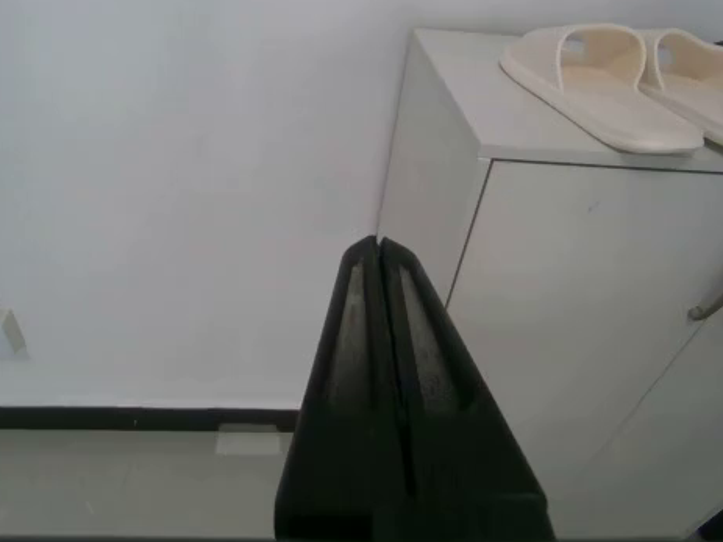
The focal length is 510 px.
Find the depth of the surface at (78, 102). 622 mm.
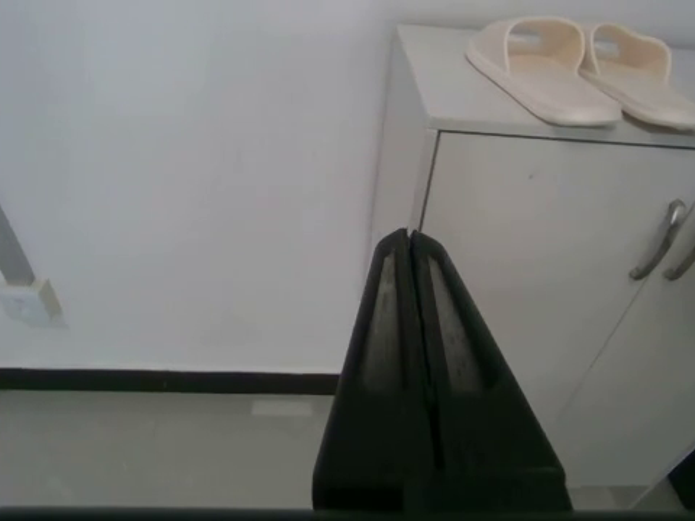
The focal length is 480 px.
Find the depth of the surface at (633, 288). 524 mm.
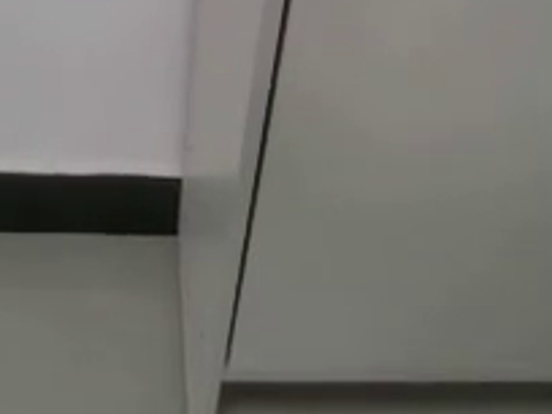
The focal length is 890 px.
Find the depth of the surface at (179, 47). 767 mm.
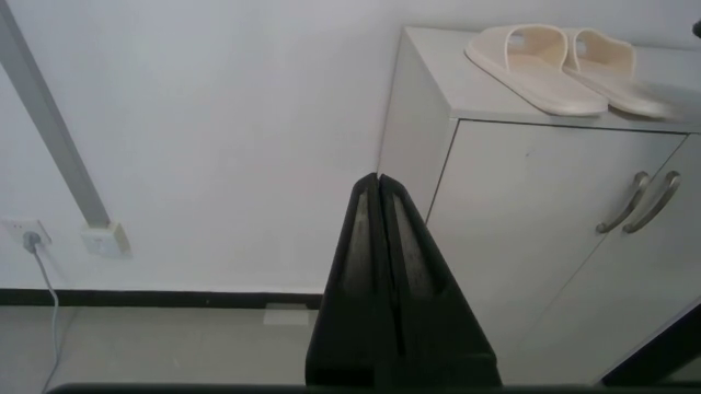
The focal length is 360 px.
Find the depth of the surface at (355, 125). 710 mm.
